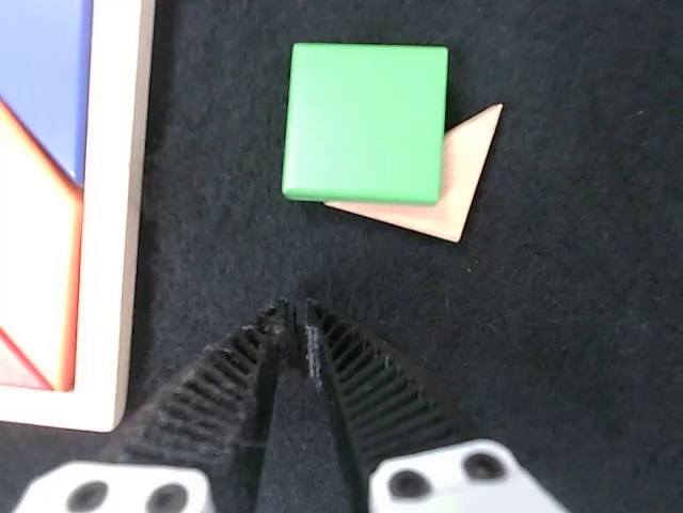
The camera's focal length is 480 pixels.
> Check this for me: is the green square narrower than 7 cm?
yes
> Should the tan triangle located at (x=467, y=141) be slid right or left to be centred horizontally, assuming the camera doesn't move?
left
